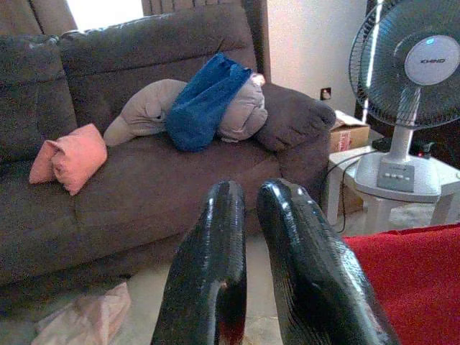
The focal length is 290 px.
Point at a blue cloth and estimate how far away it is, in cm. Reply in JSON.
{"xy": [194, 118], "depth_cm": 96.2}
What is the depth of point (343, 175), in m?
1.010
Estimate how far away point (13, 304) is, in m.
0.905
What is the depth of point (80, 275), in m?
0.945
